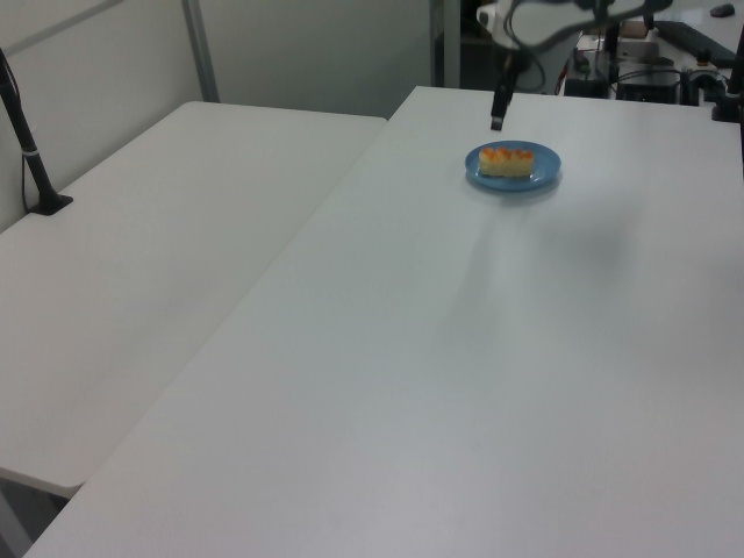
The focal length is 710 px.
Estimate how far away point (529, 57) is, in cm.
128.2
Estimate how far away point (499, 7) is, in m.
1.22
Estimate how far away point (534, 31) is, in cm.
109.3
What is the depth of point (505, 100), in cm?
129.5
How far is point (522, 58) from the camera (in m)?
1.27
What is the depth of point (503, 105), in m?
1.30
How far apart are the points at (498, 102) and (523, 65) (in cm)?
7.8
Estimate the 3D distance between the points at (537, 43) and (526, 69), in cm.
19.0
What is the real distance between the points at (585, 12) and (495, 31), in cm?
23.4
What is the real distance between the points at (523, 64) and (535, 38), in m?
0.18
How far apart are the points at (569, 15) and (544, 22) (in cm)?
3.8
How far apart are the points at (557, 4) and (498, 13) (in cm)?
18.4
